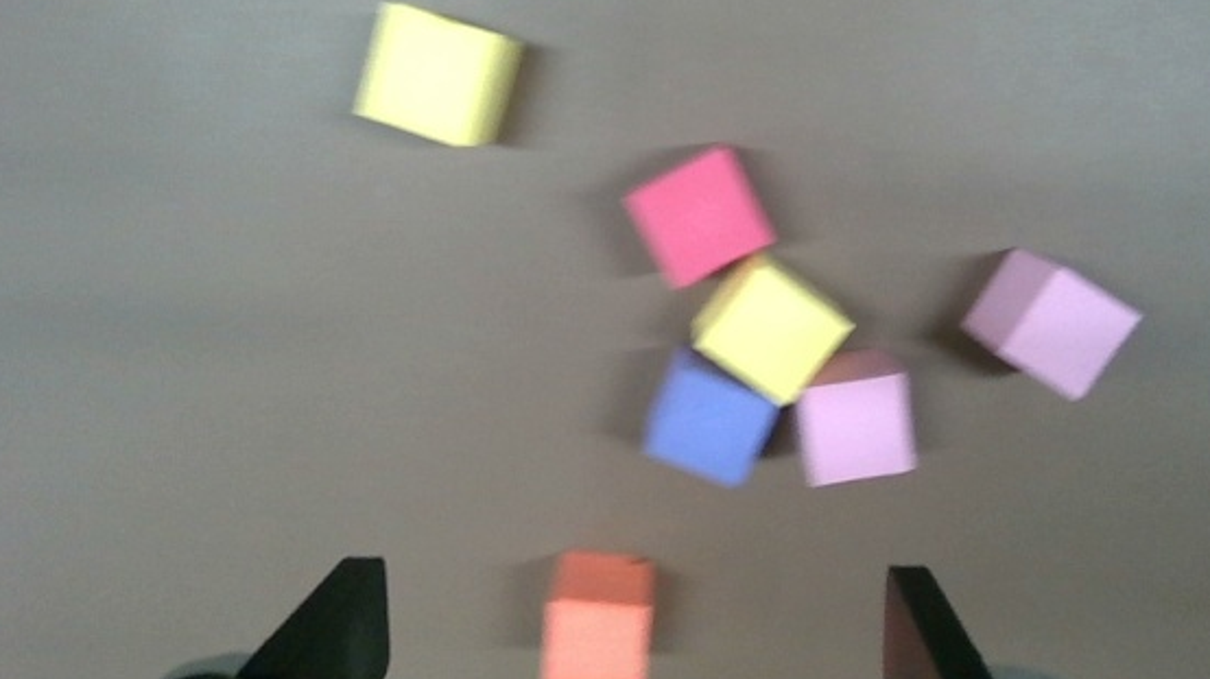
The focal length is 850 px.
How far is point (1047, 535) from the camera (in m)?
0.587
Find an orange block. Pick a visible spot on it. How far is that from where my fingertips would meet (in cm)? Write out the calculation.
Where the fingertips would meet: pixel (637, 608), depth ~ 16.4 cm
Orange block: pixel (601, 618), depth ~ 53.1 cm
Ahead = object depth - fingertip depth = 53.1 - 16.4 = 36.7 cm
Right of the fingertips ~ -4.6 cm
Down from the fingertips ~ 14.6 cm
Straight-line distance = sqrt(ahead**2 + right**2 + down**2) = sqrt(36.7**2 + (-4.6)**2 + 14.6**2) = 39.8 cm
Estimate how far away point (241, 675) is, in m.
0.118
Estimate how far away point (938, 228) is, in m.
0.539
